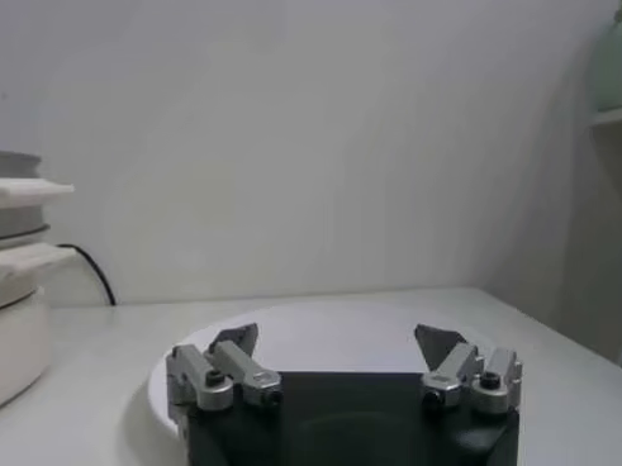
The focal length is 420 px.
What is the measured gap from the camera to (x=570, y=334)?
2.436 ft

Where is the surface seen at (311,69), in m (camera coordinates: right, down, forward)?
(0.000, -0.253, 0.641)

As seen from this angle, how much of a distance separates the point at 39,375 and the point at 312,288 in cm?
39.1

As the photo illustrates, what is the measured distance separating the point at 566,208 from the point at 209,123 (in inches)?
24.31

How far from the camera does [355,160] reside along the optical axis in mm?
666

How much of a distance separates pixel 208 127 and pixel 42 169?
0.844ft

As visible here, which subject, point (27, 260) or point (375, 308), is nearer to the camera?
point (27, 260)

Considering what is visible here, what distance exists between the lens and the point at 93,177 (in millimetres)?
636

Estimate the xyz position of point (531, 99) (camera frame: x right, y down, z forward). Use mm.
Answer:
(366, -222, 678)

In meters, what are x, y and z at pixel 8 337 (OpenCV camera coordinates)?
(-0.261, 0.090, 0.360)

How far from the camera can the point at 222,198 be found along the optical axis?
65.6 cm

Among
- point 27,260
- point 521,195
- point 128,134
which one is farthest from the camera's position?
point 521,195

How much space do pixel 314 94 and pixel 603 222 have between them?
1.815 feet

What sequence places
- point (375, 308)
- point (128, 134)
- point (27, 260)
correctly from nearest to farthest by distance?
point (27, 260) → point (375, 308) → point (128, 134)

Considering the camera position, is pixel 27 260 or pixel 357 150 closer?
pixel 27 260

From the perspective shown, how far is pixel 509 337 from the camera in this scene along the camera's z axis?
18.98 inches

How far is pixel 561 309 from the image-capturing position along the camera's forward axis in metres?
0.734

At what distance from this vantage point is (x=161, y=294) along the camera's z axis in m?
0.667

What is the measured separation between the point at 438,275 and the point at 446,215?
0.102 meters

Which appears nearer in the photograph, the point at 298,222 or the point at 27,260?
the point at 27,260

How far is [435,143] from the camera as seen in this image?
67.4 centimetres

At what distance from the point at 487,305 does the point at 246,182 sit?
1.341 feet

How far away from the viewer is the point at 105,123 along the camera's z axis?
2.064 ft
